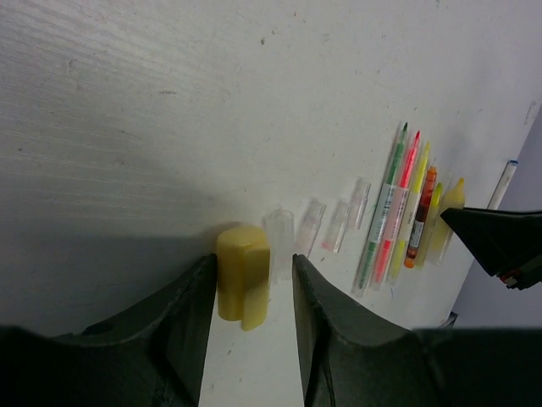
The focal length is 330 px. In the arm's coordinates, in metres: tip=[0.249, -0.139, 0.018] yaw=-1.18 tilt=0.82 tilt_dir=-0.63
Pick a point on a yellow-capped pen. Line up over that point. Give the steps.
Yellow-capped pen: at (411, 208)
Spot straight below the gripper: (258, 260)
Gap right in the picture ≈ 0.196 m
Gap up in the picture ≈ -0.044 m (measured parallel to the ground, though from here the point appears above the landing spot)
Picture right, in the arm's axes = (cos(yaw), sin(yaw)) = (cos(-1.18), sin(-1.18)) = (0.381, -0.925)
Picture up, in the arm's axes = (-sin(yaw), cos(yaw)) = (0.925, 0.381)
Move = gap right × picture right + gap up × picture up = 0.196 × (0.381, -0.925) + (-0.044) × (0.925, 0.381) = (0.034, -0.198) m
New position = tip + move = (0.249, -0.139) + (0.034, -0.198) = (0.283, -0.337) m
Length of the move = √(0.034² + (-0.198)²) = 0.201 m
Lined up to begin with (within 0.02 m)? 0.201 ≥ 0.02, so no
